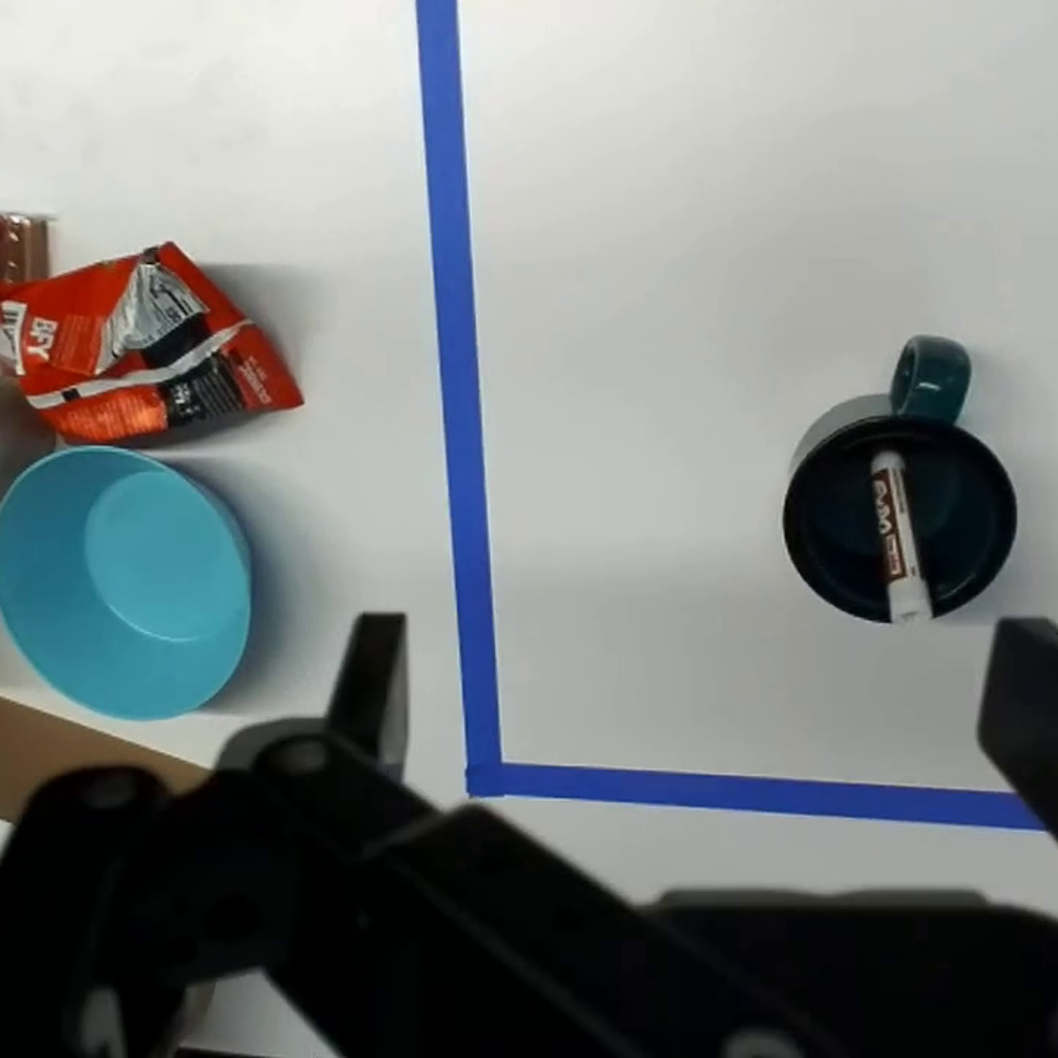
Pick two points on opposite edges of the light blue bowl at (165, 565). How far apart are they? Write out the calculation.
Actual size ≈ 16.8 cm
Edges: (91, 711), (150, 459)
Size in pixels = sqrt((150 - 91)^2 + (711 - 459)^2) = 259 px
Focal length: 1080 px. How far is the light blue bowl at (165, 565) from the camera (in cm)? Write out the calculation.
Depth = focal length * actual size / size in pixels = 1080 * 16.8 / 259 = 70.1 cm
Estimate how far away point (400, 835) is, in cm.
9.6
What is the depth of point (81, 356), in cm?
62.9
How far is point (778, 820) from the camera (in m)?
0.665
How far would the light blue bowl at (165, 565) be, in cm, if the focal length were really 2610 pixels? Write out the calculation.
Depth = focal length * actual size / size in pixels = 2610 * 16.8 / 259 = 169.3 cm
